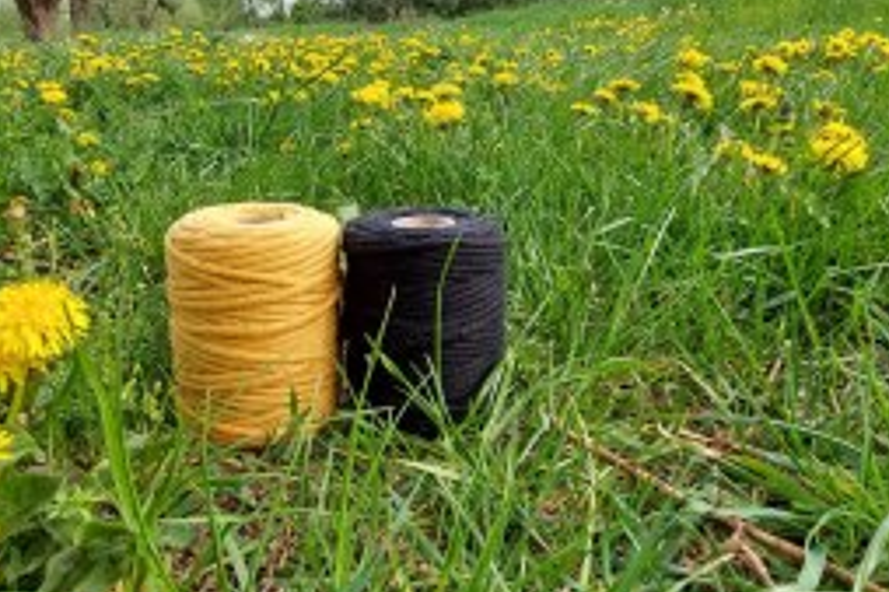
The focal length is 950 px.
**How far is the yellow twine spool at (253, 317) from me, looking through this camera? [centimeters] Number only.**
43.5

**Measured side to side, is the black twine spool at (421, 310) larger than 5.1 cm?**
yes

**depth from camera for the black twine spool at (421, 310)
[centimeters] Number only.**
45.4

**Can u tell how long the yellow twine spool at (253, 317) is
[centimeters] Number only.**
11.1

